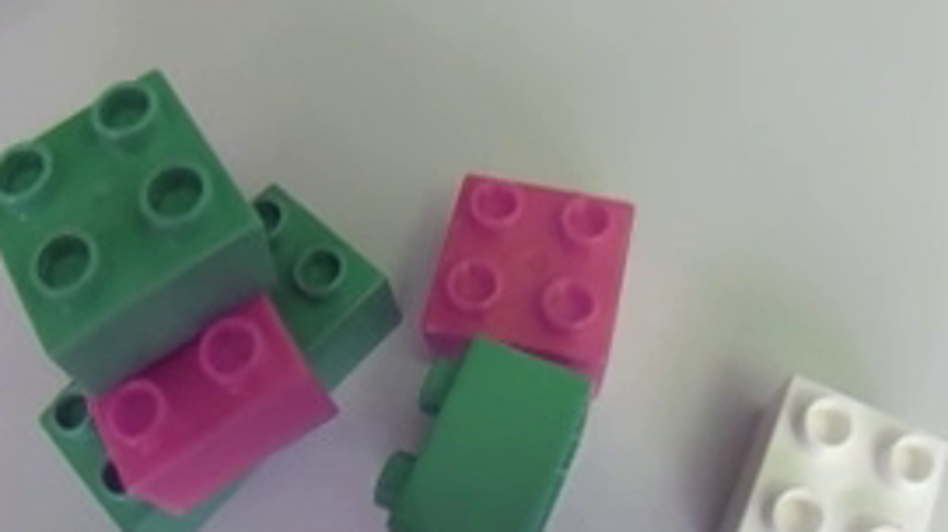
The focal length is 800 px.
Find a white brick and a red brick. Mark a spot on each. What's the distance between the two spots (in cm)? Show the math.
White brick: at (834, 502), depth ~ 11.7 cm
Red brick: at (529, 274), depth ~ 13.3 cm
Offset in the image plane ~ 6.1 cm
Depth offset = 13.3 - 11.7 = 1.6 cm
Total distance = sqrt(offset in the image plane**2 + depth offset**2) = sqrt(6.1**2 + 1.6**2) = 6.3 cm
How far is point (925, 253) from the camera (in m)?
0.15
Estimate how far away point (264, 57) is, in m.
0.18
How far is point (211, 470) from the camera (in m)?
0.11
